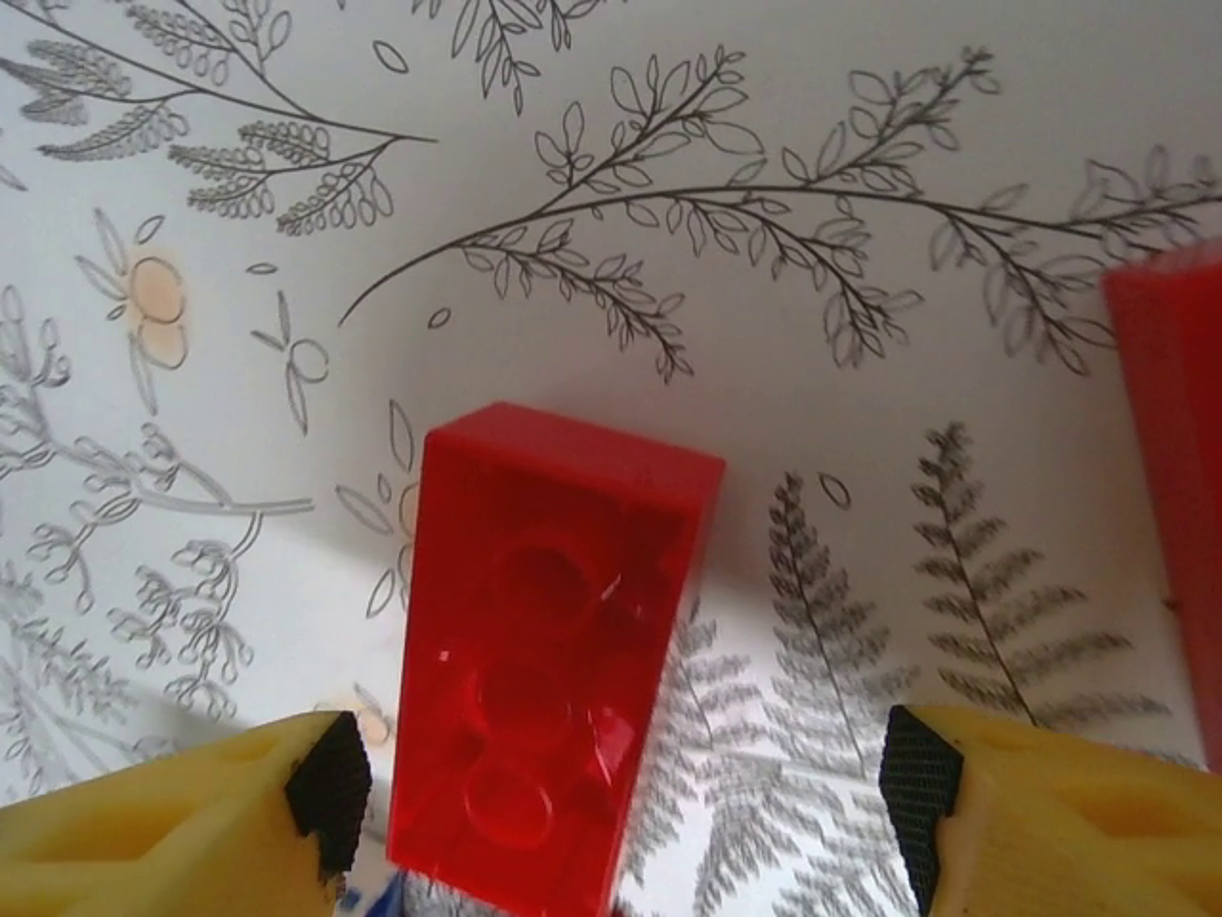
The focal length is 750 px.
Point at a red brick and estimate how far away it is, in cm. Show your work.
Pixel: (554, 669)
Edges: (407, 631), (656, 697)
Apparent size = √((656 - 407)² + (697 - 631)²) = 258 px
Physical size ≈ 3.2 cm
Distance from the camera = focal length · physical size / apparent size = 750 · 3.2 / 258 = 9.3 cm
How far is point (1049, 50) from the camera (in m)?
0.076
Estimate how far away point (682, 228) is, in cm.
9.1
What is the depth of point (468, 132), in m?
0.096
